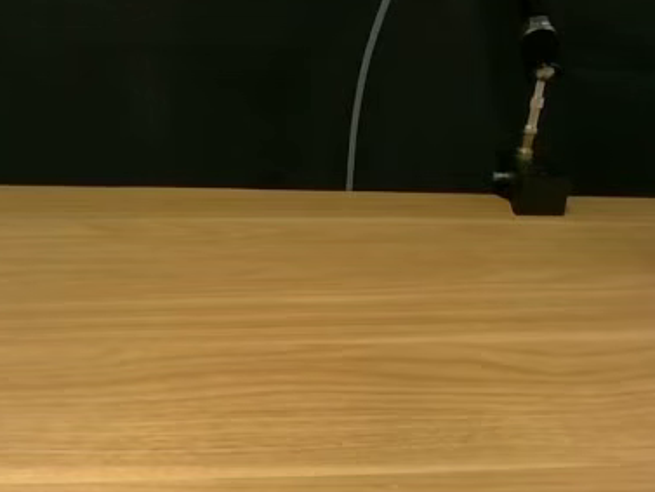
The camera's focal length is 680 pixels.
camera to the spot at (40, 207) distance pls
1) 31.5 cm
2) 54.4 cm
2)
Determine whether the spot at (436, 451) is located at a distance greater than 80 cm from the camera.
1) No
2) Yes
1)
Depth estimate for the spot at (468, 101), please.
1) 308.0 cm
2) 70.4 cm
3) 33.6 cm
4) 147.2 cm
2)
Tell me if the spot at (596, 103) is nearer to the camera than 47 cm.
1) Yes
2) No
2)
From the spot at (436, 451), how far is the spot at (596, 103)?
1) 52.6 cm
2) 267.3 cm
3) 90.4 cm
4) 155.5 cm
1)
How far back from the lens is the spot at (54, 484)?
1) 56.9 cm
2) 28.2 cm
2)
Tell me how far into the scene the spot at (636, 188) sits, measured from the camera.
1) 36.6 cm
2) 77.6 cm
2)
